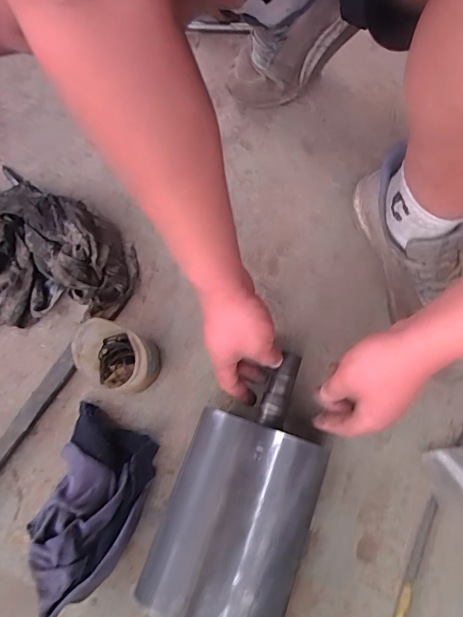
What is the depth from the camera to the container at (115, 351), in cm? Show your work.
Opposite edges: (73, 337), (157, 378)
Physical size across the line of sight: about 11.4 cm
Size in the image = sqrt((157 - 73)^2 + (378 - 337)^2) = 93 px
Focal length: about 420 px
Depth = focal length * physical size / size in the image = 420 * 11.4 / 93 = 51.5 cm
